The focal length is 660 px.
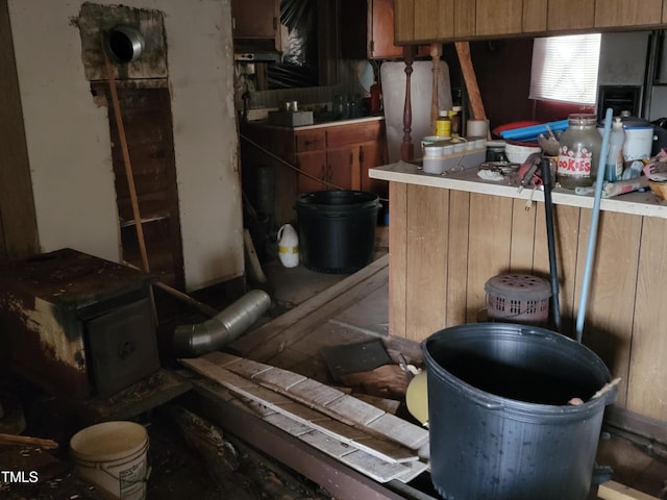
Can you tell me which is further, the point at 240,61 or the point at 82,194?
the point at 240,61

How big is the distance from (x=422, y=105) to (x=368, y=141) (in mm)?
558

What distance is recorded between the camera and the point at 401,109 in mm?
5457

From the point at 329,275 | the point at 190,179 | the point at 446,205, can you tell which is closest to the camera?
the point at 446,205

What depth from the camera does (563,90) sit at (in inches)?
197

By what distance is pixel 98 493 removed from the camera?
1.84 meters

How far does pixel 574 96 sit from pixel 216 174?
2.84 metres

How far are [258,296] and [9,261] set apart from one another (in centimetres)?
118

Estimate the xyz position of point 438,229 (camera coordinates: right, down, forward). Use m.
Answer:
(0.45, -0.09, 2.81)

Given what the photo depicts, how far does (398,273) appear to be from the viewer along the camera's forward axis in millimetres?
3010

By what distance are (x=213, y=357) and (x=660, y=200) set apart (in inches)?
75.2

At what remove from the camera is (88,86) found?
2.98 m

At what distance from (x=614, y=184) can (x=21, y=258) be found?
8.18 feet

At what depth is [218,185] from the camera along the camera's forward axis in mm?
3621

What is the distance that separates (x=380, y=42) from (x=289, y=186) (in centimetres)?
158

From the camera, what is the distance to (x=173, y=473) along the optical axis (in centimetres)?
241

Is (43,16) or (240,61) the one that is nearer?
(43,16)

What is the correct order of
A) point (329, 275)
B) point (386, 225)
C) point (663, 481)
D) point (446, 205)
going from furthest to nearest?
1. point (386, 225)
2. point (329, 275)
3. point (446, 205)
4. point (663, 481)

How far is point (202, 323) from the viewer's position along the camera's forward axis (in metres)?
3.15

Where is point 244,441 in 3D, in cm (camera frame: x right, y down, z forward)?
(-34, 73, 250)

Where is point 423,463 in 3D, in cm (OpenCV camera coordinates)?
(29, 69, 212)

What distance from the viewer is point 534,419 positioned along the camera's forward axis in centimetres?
166
